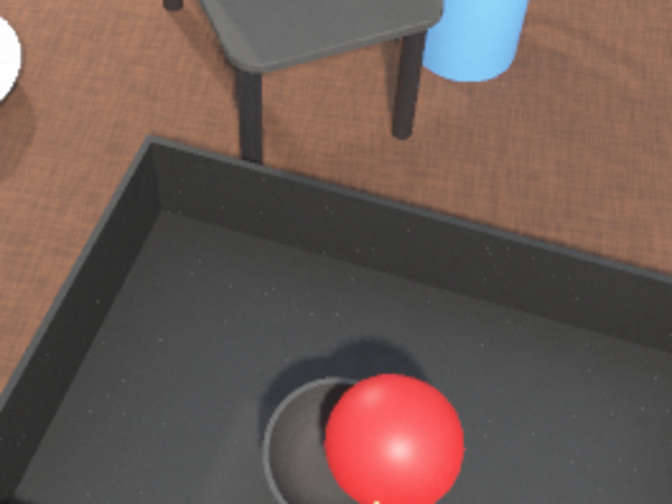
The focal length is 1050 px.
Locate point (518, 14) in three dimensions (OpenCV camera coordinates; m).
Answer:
(0.132, -0.173, 0.746)

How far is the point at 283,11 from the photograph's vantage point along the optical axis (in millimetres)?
634

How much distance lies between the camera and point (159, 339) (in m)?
0.652

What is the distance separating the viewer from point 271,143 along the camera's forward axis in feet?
2.447

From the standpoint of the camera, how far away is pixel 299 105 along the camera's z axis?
0.767 m

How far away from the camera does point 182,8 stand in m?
0.819

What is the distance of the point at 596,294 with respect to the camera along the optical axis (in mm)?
633

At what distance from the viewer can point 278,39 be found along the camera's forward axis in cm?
62.1

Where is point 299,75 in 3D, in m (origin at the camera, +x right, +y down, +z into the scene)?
(-0.028, -0.134, 0.784)

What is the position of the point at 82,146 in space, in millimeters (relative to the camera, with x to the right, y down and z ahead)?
(-178, -75, 738)

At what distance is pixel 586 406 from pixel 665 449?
5.1cm

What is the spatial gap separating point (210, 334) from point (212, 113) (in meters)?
0.185

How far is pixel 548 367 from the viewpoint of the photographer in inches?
25.64

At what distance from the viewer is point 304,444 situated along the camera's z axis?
0.580 metres
